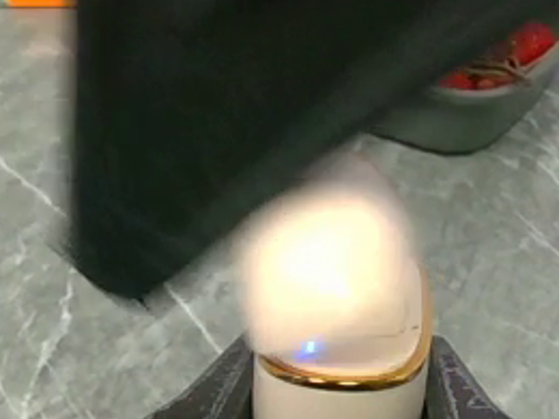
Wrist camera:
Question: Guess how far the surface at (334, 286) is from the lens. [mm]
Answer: Looks like 105 mm.

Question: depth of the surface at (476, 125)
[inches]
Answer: About 23.5 in.

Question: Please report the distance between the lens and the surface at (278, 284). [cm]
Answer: It's about 10.7 cm away.

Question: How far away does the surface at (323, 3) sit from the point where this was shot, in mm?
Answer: Its depth is about 95 mm.

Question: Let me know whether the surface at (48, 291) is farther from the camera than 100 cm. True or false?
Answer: False.

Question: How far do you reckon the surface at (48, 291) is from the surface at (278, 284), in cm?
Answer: Just about 41.0 cm.

